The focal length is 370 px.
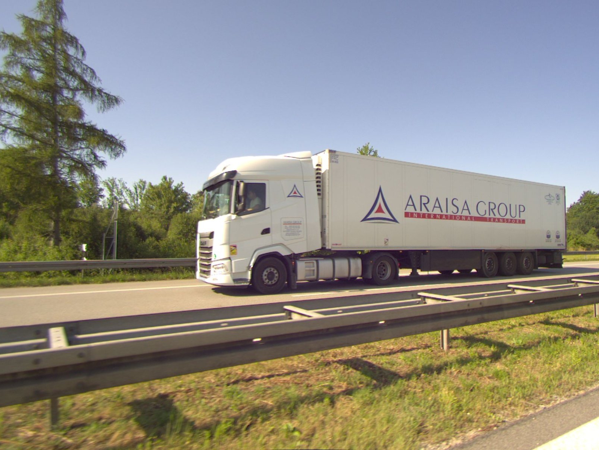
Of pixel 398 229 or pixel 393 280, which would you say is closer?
pixel 398 229

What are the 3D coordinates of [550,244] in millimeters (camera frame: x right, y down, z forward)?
(11657, 879, 16686)

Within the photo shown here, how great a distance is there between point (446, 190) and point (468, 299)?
29.3 ft

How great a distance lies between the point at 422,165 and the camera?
42.3ft

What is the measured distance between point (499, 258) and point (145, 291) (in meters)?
13.5

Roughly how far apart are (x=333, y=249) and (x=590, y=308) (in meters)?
6.28

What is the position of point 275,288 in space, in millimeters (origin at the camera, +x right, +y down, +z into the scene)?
(-757, 1948, 11848)

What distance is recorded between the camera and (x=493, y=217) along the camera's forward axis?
48.3ft

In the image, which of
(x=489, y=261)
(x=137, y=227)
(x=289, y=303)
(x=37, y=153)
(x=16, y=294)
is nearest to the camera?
(x=289, y=303)

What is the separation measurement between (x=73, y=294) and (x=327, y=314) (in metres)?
9.76

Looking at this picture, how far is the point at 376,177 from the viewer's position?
1183cm

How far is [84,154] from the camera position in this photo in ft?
58.3

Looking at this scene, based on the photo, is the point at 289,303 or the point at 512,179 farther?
the point at 512,179

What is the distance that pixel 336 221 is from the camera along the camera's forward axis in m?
11.1

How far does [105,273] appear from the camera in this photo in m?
15.8

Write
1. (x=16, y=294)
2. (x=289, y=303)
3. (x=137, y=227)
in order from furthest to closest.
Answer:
(x=137, y=227), (x=16, y=294), (x=289, y=303)

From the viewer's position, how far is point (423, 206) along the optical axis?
504 inches

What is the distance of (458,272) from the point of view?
55.3ft

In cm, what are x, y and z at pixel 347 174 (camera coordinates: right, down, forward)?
(149, -151, 1133)

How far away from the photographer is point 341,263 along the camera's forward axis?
11.2 m

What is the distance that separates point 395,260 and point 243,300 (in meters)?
5.50

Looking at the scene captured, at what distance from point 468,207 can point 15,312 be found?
14103 millimetres

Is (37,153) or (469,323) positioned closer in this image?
(469,323)
